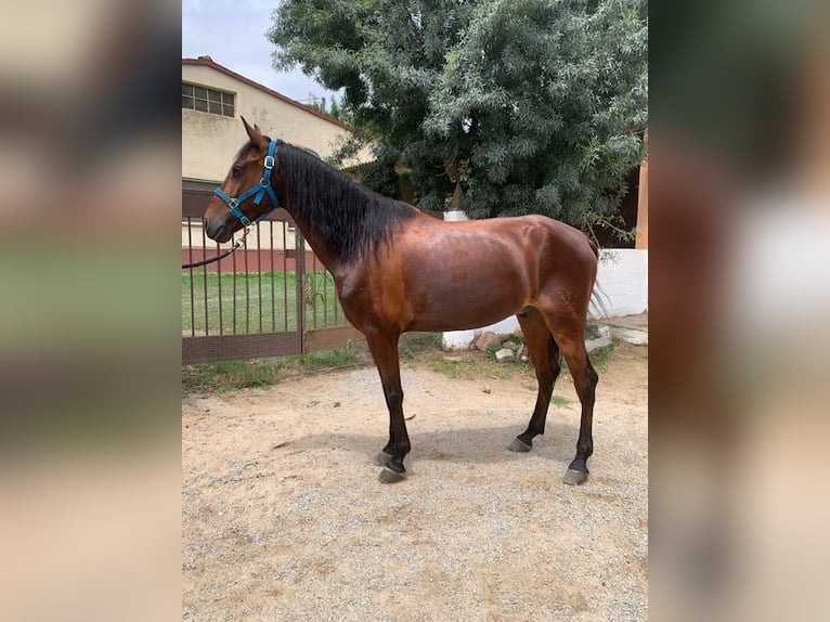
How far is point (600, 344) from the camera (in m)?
6.156
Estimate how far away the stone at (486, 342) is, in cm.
604.7
